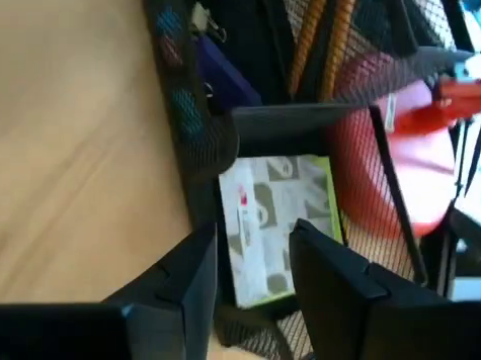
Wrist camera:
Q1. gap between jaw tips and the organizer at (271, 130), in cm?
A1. The gap is 7.8 centimeters.

